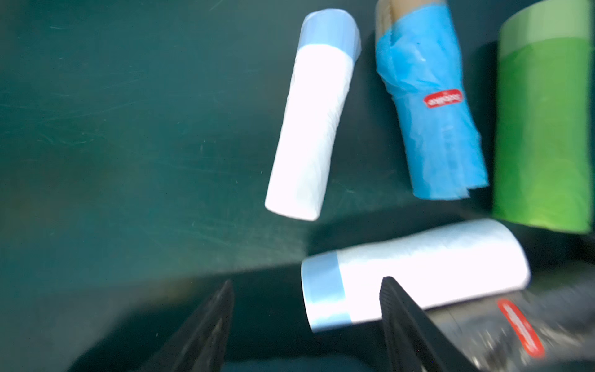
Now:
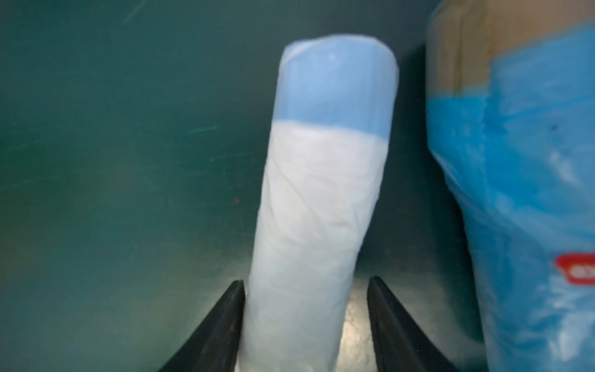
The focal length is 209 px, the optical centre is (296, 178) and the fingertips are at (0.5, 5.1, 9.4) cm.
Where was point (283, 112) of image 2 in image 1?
[303, 42]
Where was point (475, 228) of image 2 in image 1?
[397, 101]
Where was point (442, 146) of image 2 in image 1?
[380, 64]
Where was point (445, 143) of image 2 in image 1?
[381, 62]
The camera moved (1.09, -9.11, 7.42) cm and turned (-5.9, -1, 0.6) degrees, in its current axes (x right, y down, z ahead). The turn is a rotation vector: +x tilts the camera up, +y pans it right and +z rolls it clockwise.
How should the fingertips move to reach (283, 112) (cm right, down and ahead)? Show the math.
In image 1: (303, 42)
Lens distortion: small, but non-square pixels can throw off triangulation
Estimated depth ≈ 7.5 cm
Right of the camera ≈ -0.5 cm
Down from the camera ≈ -2.2 cm
From the fingertips = (right, down, depth) - fingertips = (-0.5, -2.2, 7.5) - (0.5, 5.1, 9.4) = (-1.0, -7.3, -1.9) cm
Between the fingers? no
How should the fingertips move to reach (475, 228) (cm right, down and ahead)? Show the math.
In image 1: (397, 101)
Lens distortion: small, but non-square pixels can throw off triangulation
Estimated depth ≈ 8.1 cm
Right of the camera = (x - centre x) × depth / focal length = (475 - 296) × 8.1 / 209 = 6.9 cm
Down from the camera = (y - centre y) × depth / focal length = (228 - 178) × 8.1 / 209 = 1.9 cm
From the fingertips = (right, down, depth) - fingertips = (6.9, 1.9, 8.1) - (0.5, 5.1, 9.4) = (6.4, -3.2, -1.3) cm
Between the fingers? no
